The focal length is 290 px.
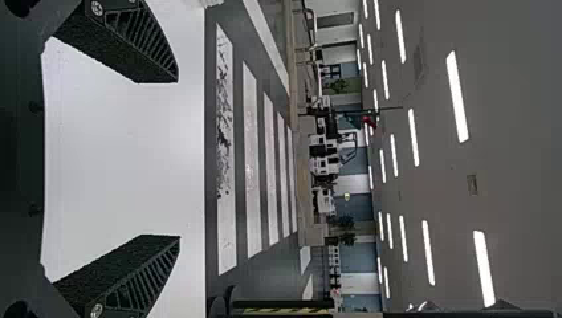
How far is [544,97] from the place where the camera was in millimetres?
2330

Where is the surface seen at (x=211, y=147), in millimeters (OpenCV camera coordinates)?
(-607, -82, 2361)

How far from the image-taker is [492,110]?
309.6cm

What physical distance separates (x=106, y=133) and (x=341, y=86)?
14550mm

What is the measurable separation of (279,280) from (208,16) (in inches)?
141.08

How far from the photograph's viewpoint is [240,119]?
315.5cm

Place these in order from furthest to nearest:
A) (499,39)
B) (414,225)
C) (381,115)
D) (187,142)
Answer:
(381,115), (414,225), (499,39), (187,142)

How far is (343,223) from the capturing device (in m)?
13.74

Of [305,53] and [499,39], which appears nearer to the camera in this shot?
[499,39]

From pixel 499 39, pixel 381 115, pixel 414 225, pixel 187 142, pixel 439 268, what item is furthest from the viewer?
pixel 381 115

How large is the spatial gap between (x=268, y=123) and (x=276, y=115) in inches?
28.10

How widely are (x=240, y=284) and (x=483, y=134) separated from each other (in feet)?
10.36

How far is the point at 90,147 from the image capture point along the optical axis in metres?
0.32

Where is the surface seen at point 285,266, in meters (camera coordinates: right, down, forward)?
(0.002, 1.843, 4.843)

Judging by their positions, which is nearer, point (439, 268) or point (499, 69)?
point (499, 69)

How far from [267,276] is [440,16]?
452.6cm

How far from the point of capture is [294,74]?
6.88m

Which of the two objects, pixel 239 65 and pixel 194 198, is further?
pixel 239 65

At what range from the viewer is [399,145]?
7.67 m

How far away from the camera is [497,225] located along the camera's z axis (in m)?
3.14

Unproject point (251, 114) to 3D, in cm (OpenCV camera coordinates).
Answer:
(-42.4, -53.3, 355.7)

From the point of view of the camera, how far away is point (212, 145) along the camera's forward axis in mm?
2384

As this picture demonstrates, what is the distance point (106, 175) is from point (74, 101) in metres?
0.09
